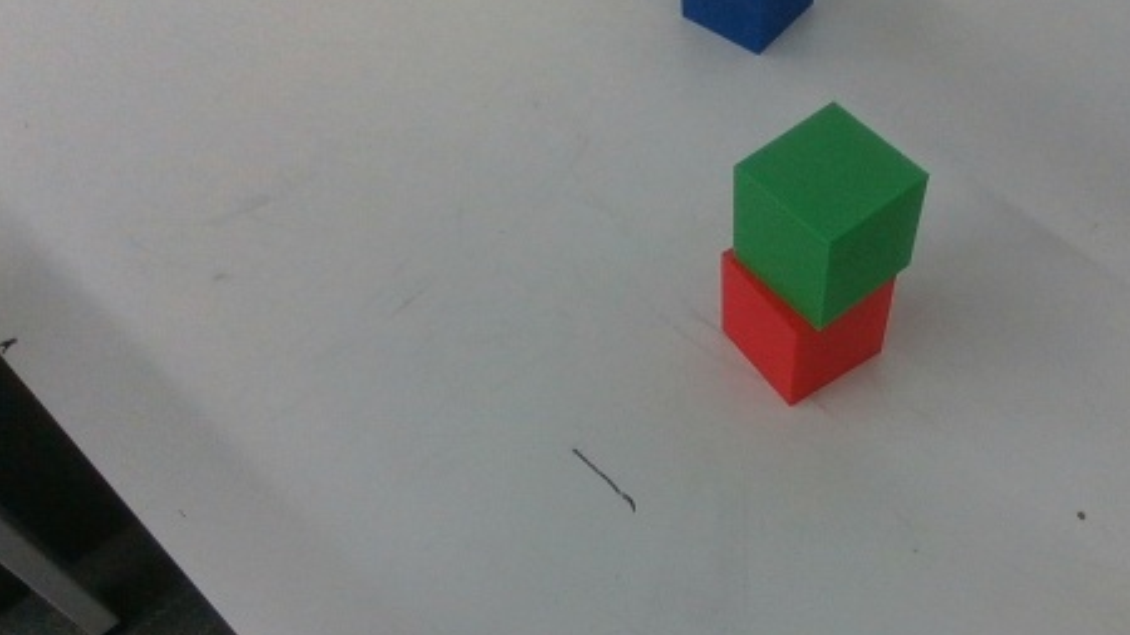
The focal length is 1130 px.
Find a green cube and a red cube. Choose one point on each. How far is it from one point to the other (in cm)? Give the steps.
Green cube: pixel (827, 184), depth ≈ 40.3 cm
Red cube: pixel (799, 355), depth ≈ 44.8 cm
Difference across the image ≈ 5.8 cm
Depth difference = 44.8 − 40.3 = 4.5 cm
Total distance = √(difference across the image² + depth difference²) = √(5.8² + 4.5²) = 7.3 cm
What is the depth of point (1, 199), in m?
0.539
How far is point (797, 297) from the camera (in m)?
0.430
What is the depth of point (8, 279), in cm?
51.5
